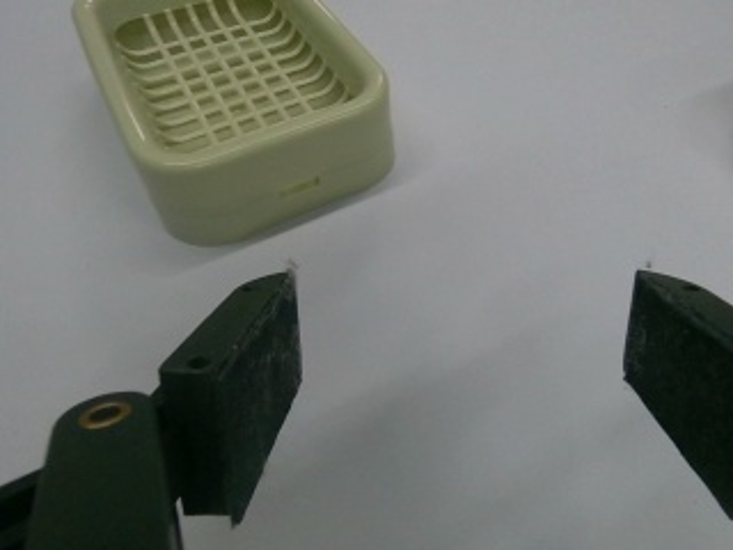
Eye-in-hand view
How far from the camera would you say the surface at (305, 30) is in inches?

Looks like 7.9 inches.

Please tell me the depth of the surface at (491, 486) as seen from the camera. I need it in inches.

4.8 inches, roughly.

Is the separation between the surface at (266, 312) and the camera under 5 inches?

Yes.

